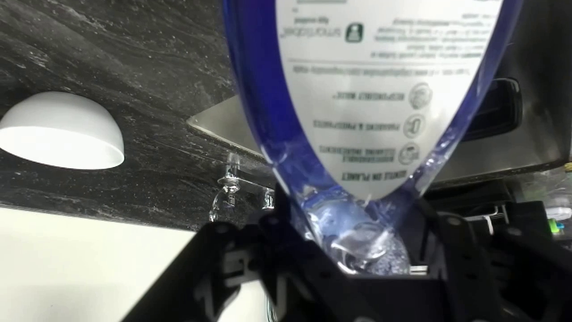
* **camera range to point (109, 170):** 46 cm
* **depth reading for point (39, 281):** 38 cm
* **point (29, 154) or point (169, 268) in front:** point (169, 268)
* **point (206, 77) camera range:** 32 cm
